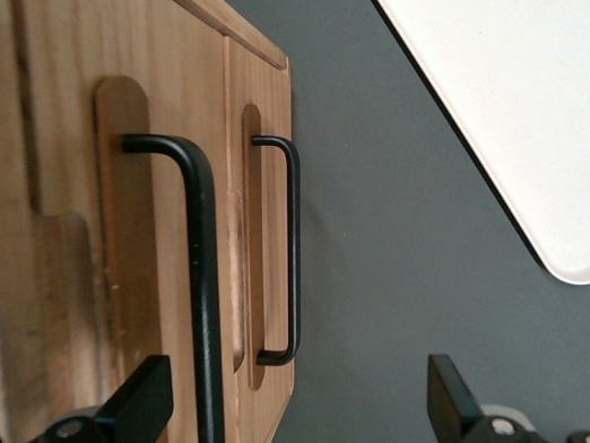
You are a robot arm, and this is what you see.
I'd like the distance from the camera to point (422, 167). Round it.
41 cm
I'd like the distance from the camera to point (586, 298). Round it.
39 cm
I'd like the distance from the camera to point (43, 189). Round it.
13 cm
I'd like the distance from the camera to point (153, 428). Round it.
13 cm
I'd like the distance from the camera to point (475, 148). Round it.
39 cm
I'd like the distance from the camera to point (279, 370). Round it.
41 cm
How much distance separates the camera from point (237, 18)? Round it.
29 cm
